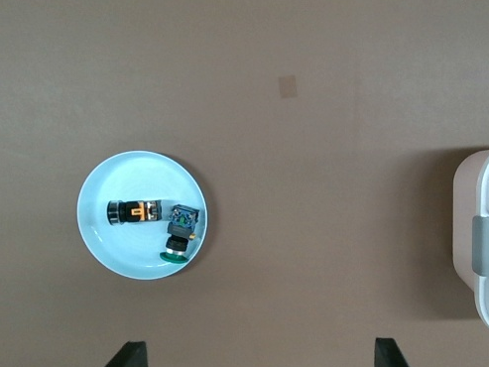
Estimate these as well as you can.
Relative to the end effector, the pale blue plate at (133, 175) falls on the left.
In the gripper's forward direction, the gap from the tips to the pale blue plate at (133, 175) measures 39 centimetres.
